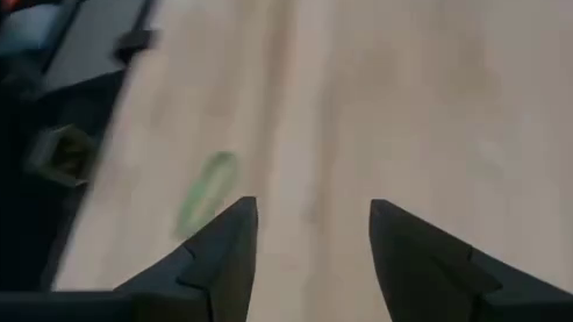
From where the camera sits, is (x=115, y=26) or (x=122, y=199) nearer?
(x=122, y=199)

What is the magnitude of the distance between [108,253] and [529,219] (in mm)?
309

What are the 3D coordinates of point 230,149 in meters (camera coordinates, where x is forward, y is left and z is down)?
(0.316, 0.047, -0.010)

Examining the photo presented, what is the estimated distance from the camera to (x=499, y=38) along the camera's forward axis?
10.75 inches

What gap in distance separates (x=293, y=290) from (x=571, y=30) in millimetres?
260

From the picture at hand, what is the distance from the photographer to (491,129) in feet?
0.817

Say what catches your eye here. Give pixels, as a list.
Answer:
- thin green rubber band (206, 193)

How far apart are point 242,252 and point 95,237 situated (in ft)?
0.970

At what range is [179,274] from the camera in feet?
0.206

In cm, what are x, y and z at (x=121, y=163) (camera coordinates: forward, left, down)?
(35.5, 15.6, 0.2)

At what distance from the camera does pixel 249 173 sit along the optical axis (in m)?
0.300

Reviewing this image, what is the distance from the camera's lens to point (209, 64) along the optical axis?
370 mm

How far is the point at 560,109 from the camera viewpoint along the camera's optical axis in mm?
239

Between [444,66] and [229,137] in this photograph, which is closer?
[444,66]

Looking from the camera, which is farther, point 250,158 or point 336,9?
point 336,9

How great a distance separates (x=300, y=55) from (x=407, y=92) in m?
0.103

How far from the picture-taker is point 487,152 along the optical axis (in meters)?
0.244

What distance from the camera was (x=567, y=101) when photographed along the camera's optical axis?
23.9 cm
